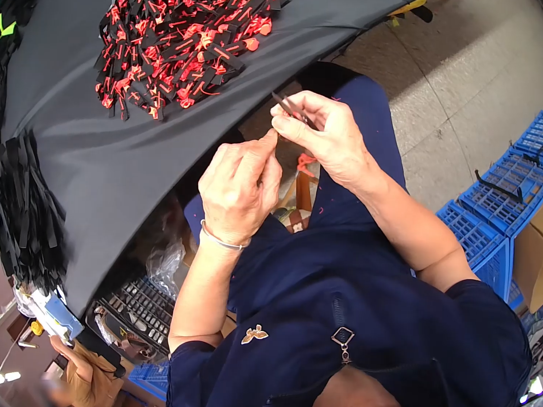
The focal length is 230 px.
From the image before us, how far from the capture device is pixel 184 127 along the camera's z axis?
0.831 feet

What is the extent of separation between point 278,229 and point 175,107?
0.285 m

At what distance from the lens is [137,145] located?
268 millimetres

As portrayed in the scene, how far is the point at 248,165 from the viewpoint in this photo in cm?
20.2

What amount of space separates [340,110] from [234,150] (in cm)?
11.6

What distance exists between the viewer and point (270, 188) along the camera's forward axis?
0.233 metres

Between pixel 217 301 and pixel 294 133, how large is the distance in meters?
0.232

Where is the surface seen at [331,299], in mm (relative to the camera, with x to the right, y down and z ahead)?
(64, 103, 220)

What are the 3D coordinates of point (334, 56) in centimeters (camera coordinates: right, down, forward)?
(26.3, -61.7, 77.2)

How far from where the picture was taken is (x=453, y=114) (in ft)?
2.624

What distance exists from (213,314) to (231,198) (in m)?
0.189

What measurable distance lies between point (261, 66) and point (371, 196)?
0.639 feet

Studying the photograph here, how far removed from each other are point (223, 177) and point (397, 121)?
1010mm

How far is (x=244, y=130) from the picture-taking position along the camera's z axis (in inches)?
10.01

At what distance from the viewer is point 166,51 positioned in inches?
7.50

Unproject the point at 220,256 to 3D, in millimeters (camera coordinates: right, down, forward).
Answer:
(-59, 62, 251)

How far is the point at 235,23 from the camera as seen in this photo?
0.185 meters

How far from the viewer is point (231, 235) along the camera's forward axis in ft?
0.768
